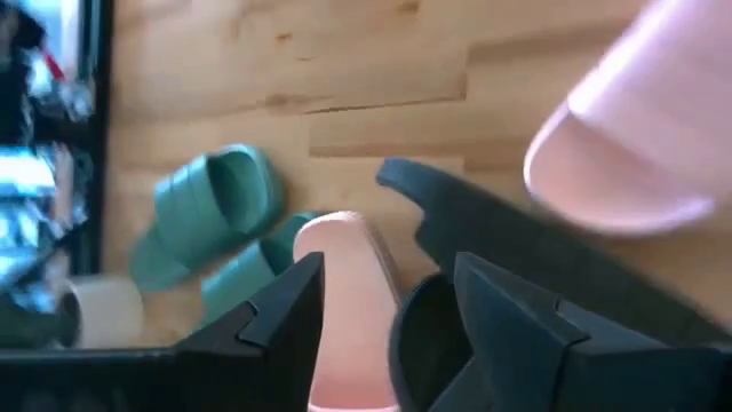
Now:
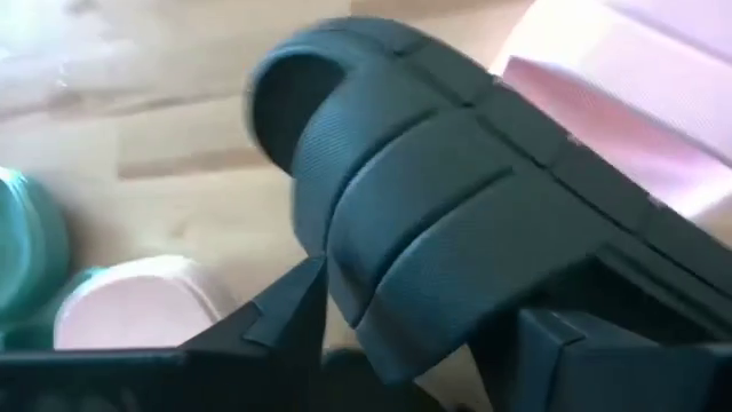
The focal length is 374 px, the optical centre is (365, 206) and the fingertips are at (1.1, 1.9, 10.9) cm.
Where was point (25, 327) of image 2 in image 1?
[265, 240]
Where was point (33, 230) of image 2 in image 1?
[266, 186]
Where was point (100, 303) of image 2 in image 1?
[313, 234]
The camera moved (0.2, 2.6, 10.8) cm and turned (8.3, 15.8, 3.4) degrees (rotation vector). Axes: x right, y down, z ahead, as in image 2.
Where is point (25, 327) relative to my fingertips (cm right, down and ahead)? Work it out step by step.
Match in image 1: (265, 240)
Lens distortion: small
Corrected for the turn = (265, 240) rotated by (-8.3, -15.8, -3.4) degrees = (142, 314)
Disparity in x = 142 - 25 = 117 px
Pixels from centre = 142 - 365 = -223 px
Depth = (focal length * move right - pixels from centre * move ahead) / disparity = (374 * 0.2 - (-223) * 10.8) / 117 = (74.8 - (-2408.4)) / 117 = 2483.2 / 117 = 21.2 cm
Right of the camera ~ -19.5 cm
Down from the camera ~ 7.0 cm
From the fingertips = (right, down, depth) - fingertips = (-19.5, 7.0, 21.2) - (1.1, 1.9, 10.9) = (-20.6, 5.1, 10.3) cm
Would the fingertips close on that exact spot? no
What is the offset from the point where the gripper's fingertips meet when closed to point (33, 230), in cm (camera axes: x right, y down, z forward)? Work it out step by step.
Match in image 1: (266, 186)
Lens distortion: small
Corrected for the turn = (266, 186) rotated by (-8.3, -15.8, -3.4) degrees = (143, 252)
Disparity in x = 143 - 33 = 110 px
Pixels from centre = 143 - 365 = -222 px
Depth = (focal length * move right - pixels from centre * move ahead) / disparity = (374 * 0.2 - (-222) * 10.8) / 110 = (74.8 - (-2397.6)) / 110 = 2472.4 / 110 = 22.5 cm
Right of the camera ~ -20.3 cm
Down from the camera ~ 1.5 cm
From the fingertips = (right, down, depth) - fingertips = (-20.3, 1.5, 22.5) - (1.1, 1.9, 10.9) = (-21.4, -0.4, 11.6) cm
Would the fingertips close on that exact spot? no
